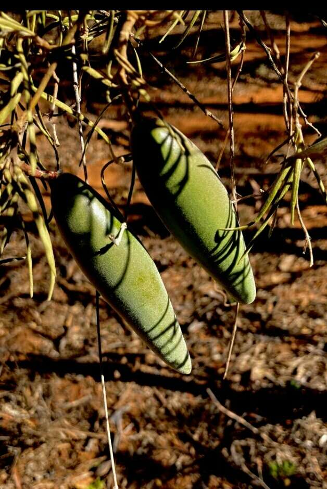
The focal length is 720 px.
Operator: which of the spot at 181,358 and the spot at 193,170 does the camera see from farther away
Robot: The spot at 181,358
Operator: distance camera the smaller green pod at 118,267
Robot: 26.5 cm
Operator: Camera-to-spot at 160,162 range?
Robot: 25.3 cm
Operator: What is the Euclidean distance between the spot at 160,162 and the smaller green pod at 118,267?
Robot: 4.2 cm
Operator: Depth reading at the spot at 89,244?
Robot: 26.2 cm
